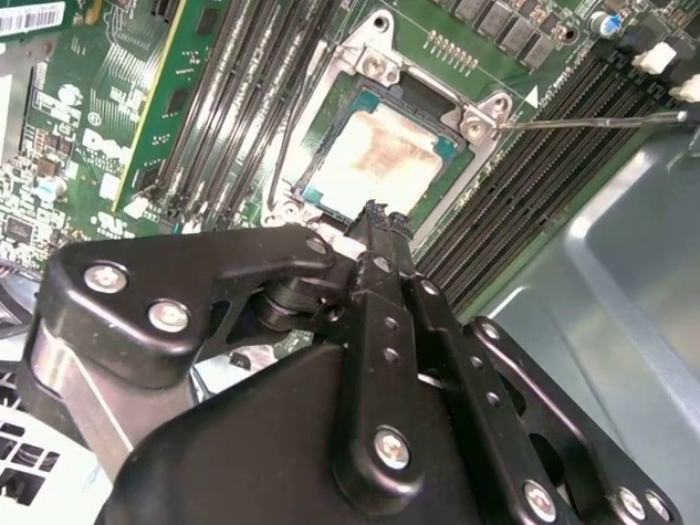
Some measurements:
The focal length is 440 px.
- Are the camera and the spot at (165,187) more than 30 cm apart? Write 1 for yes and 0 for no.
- 0
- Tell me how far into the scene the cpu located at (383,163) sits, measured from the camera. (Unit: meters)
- ~0.178 m.
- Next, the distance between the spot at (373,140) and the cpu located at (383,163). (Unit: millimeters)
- ~10 mm.
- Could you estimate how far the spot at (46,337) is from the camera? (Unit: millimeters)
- ~67 mm.
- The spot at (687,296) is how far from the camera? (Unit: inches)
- ~5.7 in.
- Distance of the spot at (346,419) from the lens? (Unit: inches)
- ~2.6 in.
